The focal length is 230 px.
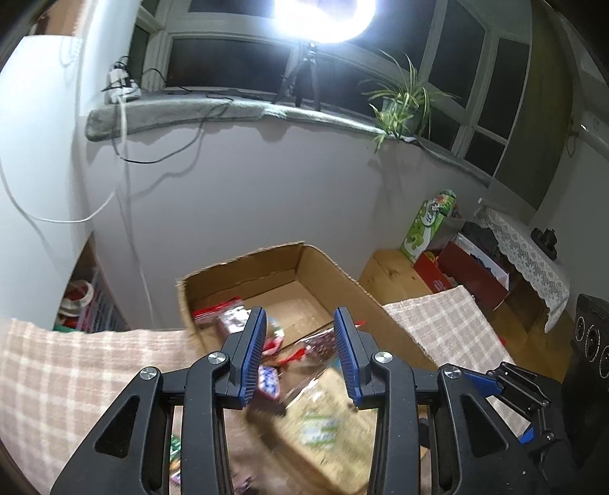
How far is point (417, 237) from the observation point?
0.860 meters

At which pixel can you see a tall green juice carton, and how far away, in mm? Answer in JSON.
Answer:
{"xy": [428, 225], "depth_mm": 803}

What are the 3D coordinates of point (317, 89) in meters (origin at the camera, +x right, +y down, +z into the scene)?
(0.044, -0.420, 0.495)

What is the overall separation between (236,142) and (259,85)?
83.9cm

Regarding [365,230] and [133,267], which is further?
[365,230]

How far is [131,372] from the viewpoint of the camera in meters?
0.168

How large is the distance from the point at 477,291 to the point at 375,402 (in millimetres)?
868

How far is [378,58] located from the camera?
99.1 centimetres

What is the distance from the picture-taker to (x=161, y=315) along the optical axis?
75.2cm

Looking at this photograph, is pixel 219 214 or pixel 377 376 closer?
pixel 377 376

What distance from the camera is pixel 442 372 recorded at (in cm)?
6.5

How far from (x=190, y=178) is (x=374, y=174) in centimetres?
52.0

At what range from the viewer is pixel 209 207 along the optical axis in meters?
0.564

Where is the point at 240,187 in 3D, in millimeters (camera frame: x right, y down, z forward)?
(-149, -165, 558)

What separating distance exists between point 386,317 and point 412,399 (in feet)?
0.615

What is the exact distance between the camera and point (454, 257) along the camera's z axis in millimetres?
708

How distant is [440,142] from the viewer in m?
1.569

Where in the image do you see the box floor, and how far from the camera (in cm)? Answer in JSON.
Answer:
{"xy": [293, 301], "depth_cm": 29.4}

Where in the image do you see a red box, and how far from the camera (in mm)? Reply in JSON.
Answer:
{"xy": [472, 267], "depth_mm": 661}

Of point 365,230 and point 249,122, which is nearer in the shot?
point 249,122
